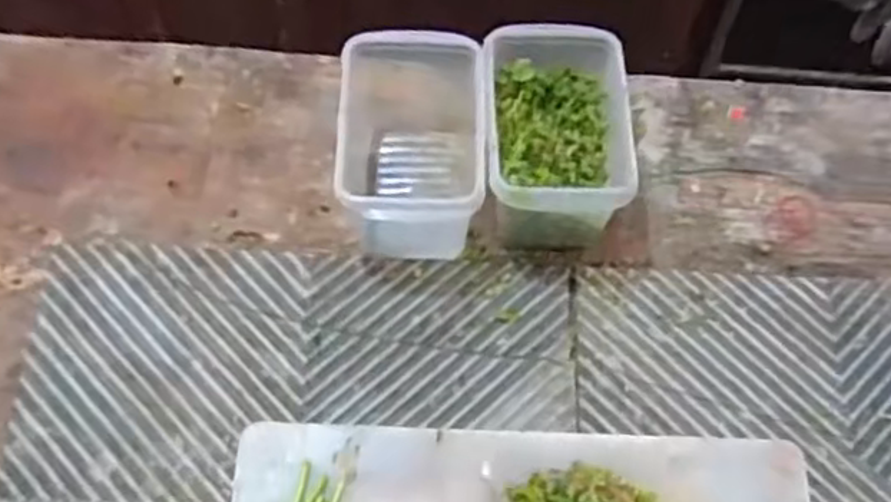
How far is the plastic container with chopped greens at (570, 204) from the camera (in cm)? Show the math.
Edge pixels: (559, 25), (559, 249)
Actual size ≈ 17.2 cm
Apparent size = 249 − 25 = 224 px
Focal length ≈ 910 px
Depth = focal length × actual size / apparent size = 910 × 17.2 / 224 = 69.9 cm
